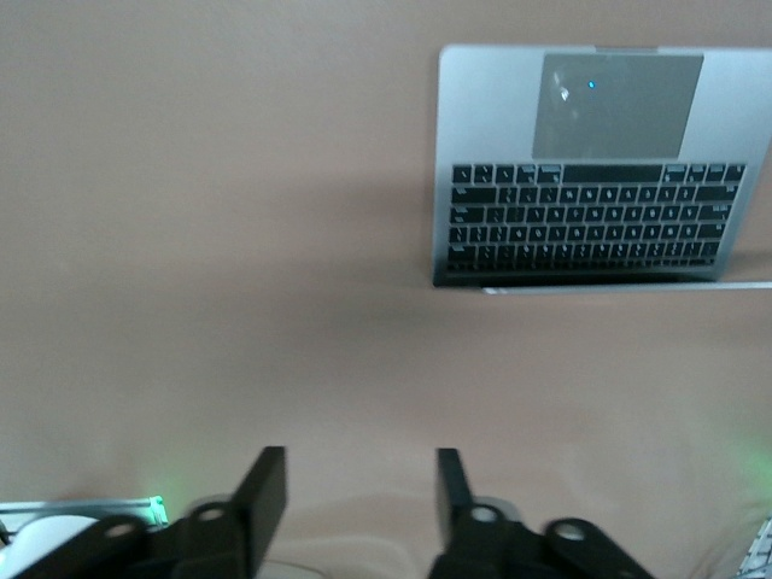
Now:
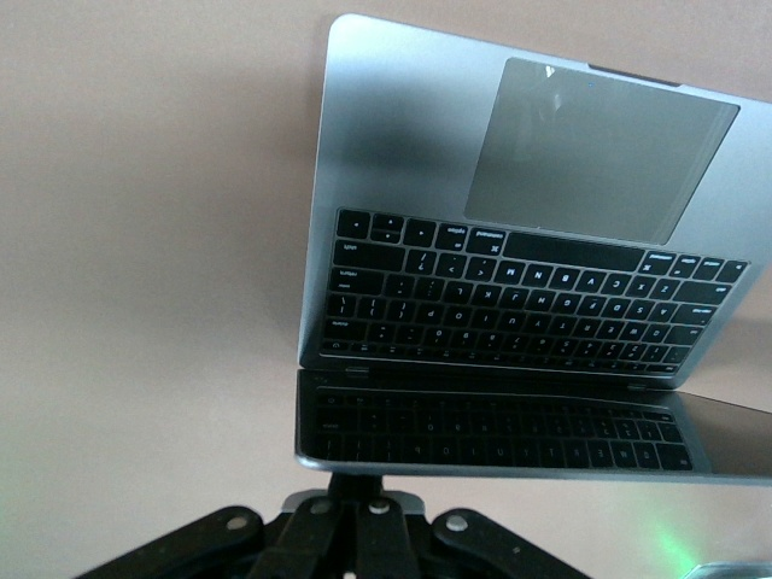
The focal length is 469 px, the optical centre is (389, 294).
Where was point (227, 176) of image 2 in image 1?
[383, 155]
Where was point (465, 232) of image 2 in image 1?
[534, 170]
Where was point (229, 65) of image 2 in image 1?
[384, 87]
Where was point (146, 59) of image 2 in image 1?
[339, 91]
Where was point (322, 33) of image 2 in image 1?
[433, 64]
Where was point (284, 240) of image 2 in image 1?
[418, 193]
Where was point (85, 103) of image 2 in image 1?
[305, 122]
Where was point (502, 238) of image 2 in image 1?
[559, 171]
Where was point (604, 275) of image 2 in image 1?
[637, 189]
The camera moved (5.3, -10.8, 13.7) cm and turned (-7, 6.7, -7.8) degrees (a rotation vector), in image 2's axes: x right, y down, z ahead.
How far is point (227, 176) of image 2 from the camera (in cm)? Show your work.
Match in image 1: (383, 155)
Lens distortion: small
Corrected for the turn = (383, 155) rotated by (7, -6.7, 7.8) degrees = (350, 86)
Disparity in x = 350 - 227 = 123 px
Pixels from centre = 350 - 389 = -39 px
Depth = (focal length · move right - pixels from centre · move ahead) / disparity = (469 · 5.3 - (-39) · 13.7) / 123 = (2485.7 - (-534.3)) / 123 = 3020 / 123 = 24.6 cm
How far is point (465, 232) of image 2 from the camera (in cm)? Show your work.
Match in image 1: (534, 170)
Lens distortion: small
Corrected for the turn = (534, 170) rotated by (7, -6.7, 7.8) degrees = (499, 129)
Disparity in y = 129 - 232 = -103 px
Pixels from centre = 129 - 294 = -165 px
Depth = (focal length · move down - pixels from centre · move ahead) / disparity = (469 · (-10.8) - (-165) · 13.7) / (-103) = (-5065.2 - (-2260.5)) / (-103) = -2804.7 / (-103) = 27.2 cm
